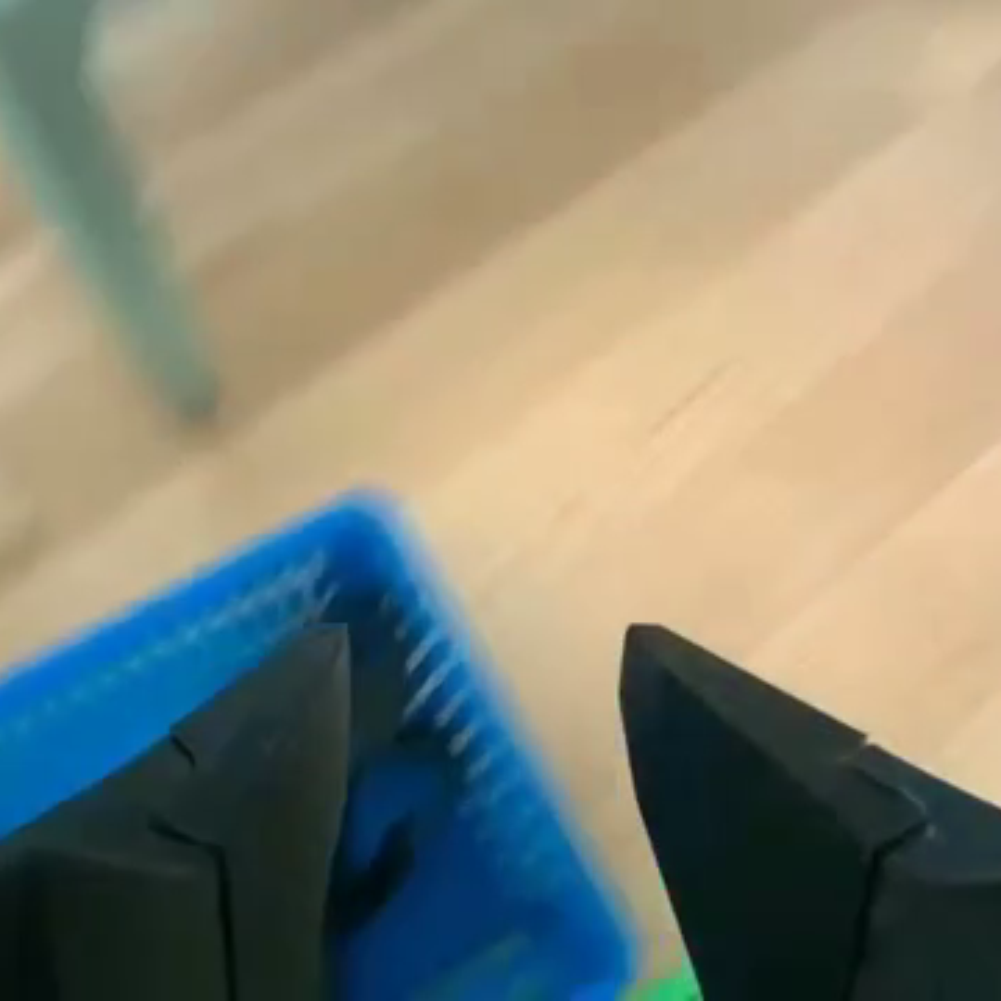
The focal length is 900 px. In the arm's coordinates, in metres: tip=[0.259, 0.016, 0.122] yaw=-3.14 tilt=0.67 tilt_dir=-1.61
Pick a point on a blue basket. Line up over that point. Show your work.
Blue basket: at (499, 927)
Where the gripper would land: (428, 738)
Offset right in the image ≈ 0.018 m
Offset up in the image ≈ -0.044 m
Image right, in the arm's axes = (cos(yaw), sin(yaw)) = (cos(-3.14), sin(-3.14)) = (-1.000, -0.002)
Image up, in the arm's axes = (-sin(yaw), cos(yaw)) = (0.002, -1.000)
Move = offset right × image right + offset up × image up = 0.018 × (-1.000, -0.002) + (-0.044) × (0.002, -1.000) = (-0.018, 0.044) m
New position = tip + move = (0.259, 0.016) + (-0.018, 0.044) = (0.241, 0.060) m
Distance to move = √((-0.018)² + 0.044²) = 0.048 m
Lined up before moving (within 0.02 m)? 0.048 ≥ 0.02, so no
